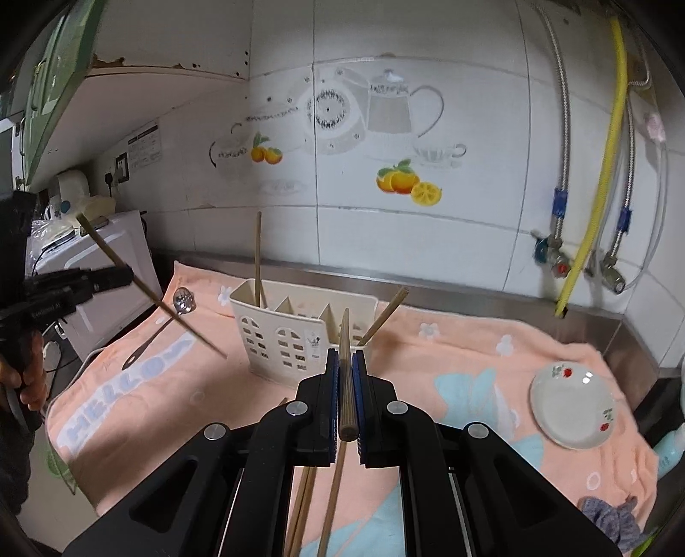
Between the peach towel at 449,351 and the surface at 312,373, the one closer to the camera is the surface at 312,373.
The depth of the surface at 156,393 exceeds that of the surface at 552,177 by 6.8 cm.
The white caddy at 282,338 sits 32.6 cm from the camera.
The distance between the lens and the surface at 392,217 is 39.5 cm.
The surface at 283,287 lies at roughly 36.9 cm from the camera.
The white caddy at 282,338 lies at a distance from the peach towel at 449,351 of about 29.0 cm.
